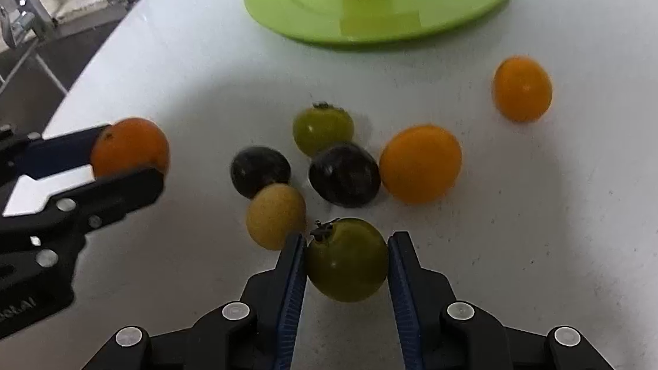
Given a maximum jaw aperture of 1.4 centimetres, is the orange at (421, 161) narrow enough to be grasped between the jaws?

no

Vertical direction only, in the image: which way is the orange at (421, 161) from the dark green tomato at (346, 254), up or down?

up

